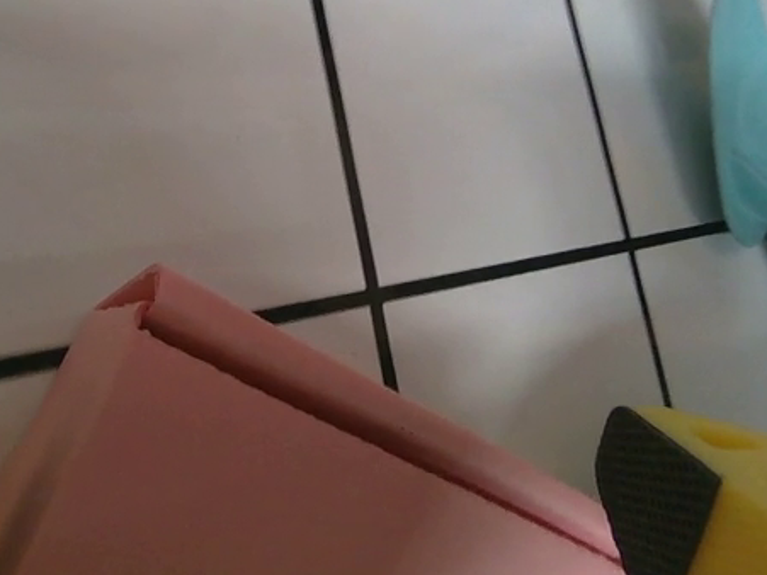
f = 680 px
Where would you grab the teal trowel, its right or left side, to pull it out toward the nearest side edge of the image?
right

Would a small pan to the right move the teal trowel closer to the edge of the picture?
no

